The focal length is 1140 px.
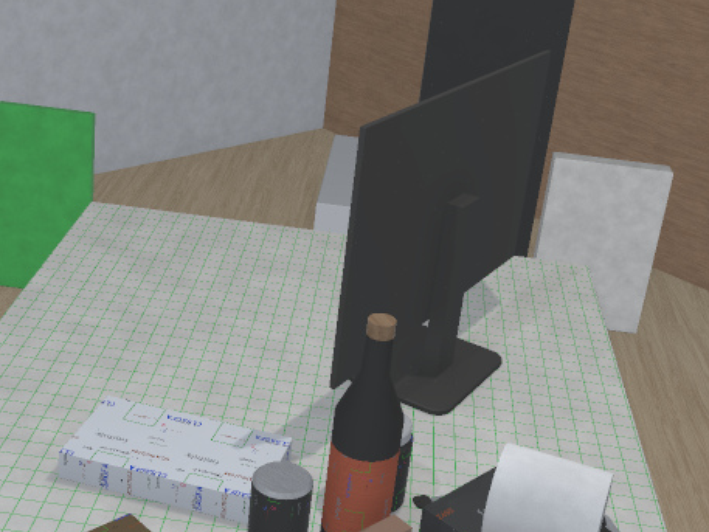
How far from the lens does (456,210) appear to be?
157.6 centimetres

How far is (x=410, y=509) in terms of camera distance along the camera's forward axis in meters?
1.405

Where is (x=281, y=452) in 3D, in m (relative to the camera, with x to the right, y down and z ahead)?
(-0.090, 0.230, 1.417)

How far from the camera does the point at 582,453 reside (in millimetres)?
1561

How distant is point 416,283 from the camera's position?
157.9cm

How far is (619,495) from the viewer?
1.482m

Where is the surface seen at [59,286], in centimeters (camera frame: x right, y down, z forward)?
(-47.5, 3.3, 183.3)

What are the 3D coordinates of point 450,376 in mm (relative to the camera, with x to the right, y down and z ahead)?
(142, 162, 1692)

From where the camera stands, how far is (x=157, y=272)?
6.294 feet

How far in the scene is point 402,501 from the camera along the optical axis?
4.589ft

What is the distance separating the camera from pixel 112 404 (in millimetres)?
1471

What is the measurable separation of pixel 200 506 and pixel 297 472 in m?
0.172

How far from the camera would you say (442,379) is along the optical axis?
1681mm
